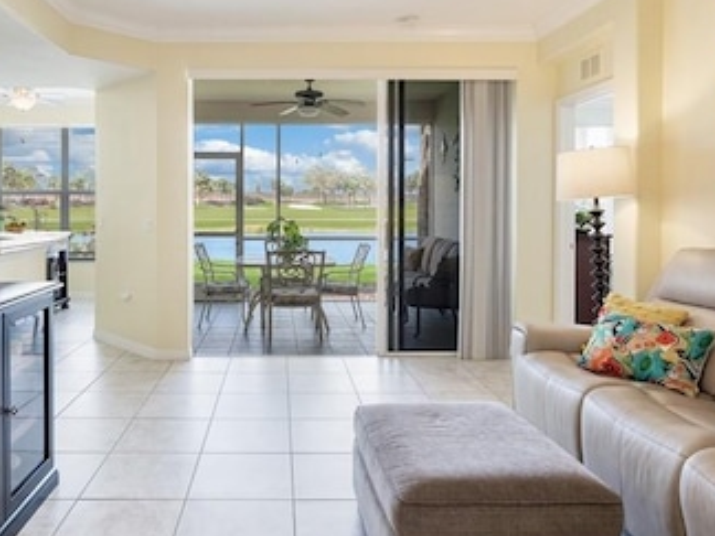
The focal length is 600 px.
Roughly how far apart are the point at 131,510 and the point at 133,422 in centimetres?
108

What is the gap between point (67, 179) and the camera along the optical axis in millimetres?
7889

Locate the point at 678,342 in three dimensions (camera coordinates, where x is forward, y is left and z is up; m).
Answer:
(2.86, -1.36, -0.30)

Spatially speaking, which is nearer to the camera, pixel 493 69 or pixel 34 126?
pixel 493 69

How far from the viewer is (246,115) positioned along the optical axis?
8.02 metres

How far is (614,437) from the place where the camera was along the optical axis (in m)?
2.45

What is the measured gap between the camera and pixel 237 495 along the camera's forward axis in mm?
2758

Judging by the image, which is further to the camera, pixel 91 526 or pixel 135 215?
pixel 135 215

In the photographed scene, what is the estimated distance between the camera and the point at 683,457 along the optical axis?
2124 millimetres

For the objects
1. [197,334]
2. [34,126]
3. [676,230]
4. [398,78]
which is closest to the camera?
[676,230]

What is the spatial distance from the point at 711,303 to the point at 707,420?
75 centimetres

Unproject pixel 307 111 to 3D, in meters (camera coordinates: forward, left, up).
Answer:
(6.73, 0.60, 1.81)

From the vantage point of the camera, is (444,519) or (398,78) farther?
(398,78)

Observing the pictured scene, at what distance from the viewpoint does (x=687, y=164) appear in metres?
3.50

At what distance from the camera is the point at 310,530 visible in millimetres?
2503

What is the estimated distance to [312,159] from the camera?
876cm

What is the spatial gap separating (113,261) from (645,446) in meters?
4.41

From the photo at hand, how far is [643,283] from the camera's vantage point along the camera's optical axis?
377cm

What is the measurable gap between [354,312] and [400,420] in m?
5.13

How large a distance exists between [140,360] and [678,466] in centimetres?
398

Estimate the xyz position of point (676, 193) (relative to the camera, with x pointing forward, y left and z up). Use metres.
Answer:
(3.61, -1.74, 0.44)

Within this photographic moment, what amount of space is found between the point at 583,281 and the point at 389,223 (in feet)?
5.29

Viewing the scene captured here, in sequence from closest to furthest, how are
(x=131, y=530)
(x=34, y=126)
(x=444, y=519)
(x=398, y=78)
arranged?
(x=444, y=519)
(x=131, y=530)
(x=398, y=78)
(x=34, y=126)
